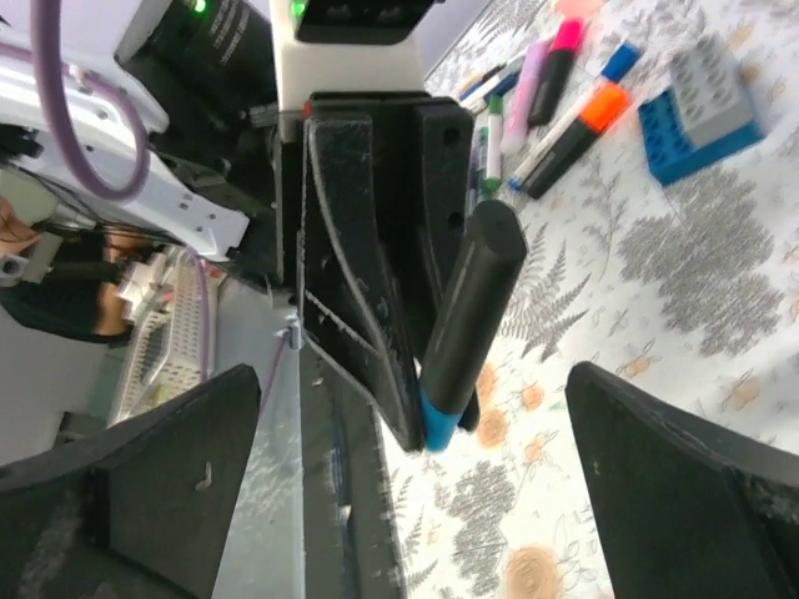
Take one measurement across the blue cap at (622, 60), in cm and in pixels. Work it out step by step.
Real size ≈ 3.1 cm
Opposite edges: (609, 78), (634, 45)
Apparent size = sqrt((634 - 609)^2 + (78 - 45)^2) = 41 px
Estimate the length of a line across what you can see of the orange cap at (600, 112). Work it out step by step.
Real size ≈ 3.8 cm
Opposite edges: (589, 128), (620, 87)
Apparent size = sqrt((620 - 589)^2 + (128 - 87)^2) = 51 px
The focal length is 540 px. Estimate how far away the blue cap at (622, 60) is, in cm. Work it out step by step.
Depth = focal length * real size / apparent size = 540 * 3.1 / 41 = 40.8 cm
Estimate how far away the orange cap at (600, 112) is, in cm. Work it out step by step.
Depth = focal length * real size / apparent size = 540 * 3.8 / 51 = 40.2 cm
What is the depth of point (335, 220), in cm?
19.1
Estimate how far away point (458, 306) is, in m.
0.152
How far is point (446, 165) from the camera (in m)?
0.204
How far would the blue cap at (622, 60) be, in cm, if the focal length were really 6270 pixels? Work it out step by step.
Depth = focal length * real size / apparent size = 6270 * 3.1 / 41 = 474.1 cm
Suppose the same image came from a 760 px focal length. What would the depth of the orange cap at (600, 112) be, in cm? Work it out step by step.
Depth = focal length * real size / apparent size = 760 * 3.8 / 51 = 56.6 cm
